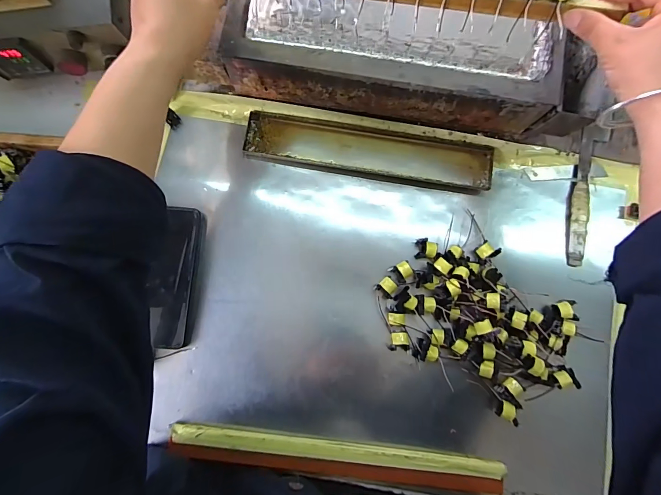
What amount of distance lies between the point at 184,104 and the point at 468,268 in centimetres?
39.9

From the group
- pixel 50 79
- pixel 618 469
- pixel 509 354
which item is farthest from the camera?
pixel 50 79

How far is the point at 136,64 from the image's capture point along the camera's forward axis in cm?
24.6

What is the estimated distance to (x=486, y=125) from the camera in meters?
0.39

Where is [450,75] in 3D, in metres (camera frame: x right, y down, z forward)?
(0.119, -0.170, 0.345)

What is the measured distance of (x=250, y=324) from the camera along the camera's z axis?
0.41m

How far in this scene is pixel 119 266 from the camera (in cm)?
21.8

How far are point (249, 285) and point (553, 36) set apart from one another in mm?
409

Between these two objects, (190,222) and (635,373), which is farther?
(190,222)

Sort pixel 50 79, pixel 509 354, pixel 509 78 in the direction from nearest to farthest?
pixel 509 78
pixel 509 354
pixel 50 79

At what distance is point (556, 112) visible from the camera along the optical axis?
35.0 cm

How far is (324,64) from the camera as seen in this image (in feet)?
1.13

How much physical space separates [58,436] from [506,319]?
39.5cm

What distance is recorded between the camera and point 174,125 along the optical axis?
0.43 m

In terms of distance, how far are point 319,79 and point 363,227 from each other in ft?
0.55

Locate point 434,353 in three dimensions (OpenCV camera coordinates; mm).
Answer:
(116, 118, 386)

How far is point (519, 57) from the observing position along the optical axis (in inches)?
13.58

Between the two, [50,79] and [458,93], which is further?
[50,79]

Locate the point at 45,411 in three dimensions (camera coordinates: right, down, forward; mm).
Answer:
(-143, 82, 174)

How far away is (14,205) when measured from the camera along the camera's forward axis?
20.8cm

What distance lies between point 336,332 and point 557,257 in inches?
11.26

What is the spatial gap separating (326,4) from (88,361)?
0.38 metres
